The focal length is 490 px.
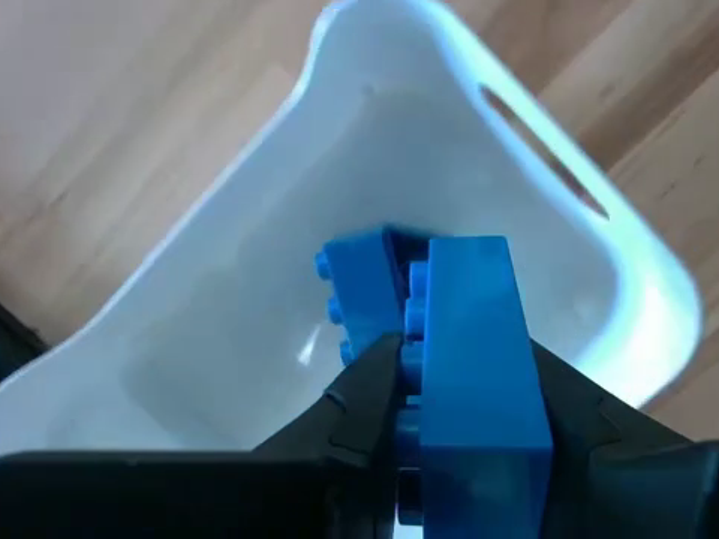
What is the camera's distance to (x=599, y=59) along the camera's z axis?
0.618 feet

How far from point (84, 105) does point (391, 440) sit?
0.218 metres

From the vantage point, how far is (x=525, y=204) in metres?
0.200

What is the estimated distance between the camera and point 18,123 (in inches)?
8.98

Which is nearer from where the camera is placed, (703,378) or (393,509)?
(393,509)

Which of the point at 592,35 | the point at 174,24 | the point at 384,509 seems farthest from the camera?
the point at 174,24

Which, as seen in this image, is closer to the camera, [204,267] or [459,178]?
[459,178]

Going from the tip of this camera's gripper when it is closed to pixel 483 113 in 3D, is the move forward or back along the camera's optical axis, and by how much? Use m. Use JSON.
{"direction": "forward", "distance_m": 0.089}

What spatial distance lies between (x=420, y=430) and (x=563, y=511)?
0.023 m

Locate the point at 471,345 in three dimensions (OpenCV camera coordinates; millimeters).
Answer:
(19, 13, 82)

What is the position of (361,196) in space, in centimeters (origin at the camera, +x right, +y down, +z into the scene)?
(0.2, -3.1, 21.0)

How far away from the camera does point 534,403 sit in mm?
70

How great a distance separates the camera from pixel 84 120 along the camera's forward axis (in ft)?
0.734

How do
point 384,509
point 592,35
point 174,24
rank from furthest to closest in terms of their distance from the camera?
point 174,24
point 592,35
point 384,509

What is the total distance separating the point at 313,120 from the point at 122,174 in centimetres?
9.0

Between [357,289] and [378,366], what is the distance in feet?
0.260

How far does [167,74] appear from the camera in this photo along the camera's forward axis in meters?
0.215

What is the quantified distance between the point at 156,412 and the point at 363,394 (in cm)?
20.0

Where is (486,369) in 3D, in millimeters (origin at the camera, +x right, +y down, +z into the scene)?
(21, 16, 77)

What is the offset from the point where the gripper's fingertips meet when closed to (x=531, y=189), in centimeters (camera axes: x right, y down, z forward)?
(5.1, -5.4, 9.1)

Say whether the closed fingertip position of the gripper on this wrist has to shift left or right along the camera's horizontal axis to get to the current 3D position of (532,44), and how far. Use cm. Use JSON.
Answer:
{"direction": "right", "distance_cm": 4.9}

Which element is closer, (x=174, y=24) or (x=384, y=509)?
(x=384, y=509)

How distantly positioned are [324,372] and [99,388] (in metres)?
0.106

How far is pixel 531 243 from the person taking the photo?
0.203m

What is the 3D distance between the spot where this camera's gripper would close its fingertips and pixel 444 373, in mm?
32

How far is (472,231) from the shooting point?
0.676 feet

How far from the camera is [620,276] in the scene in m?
0.198
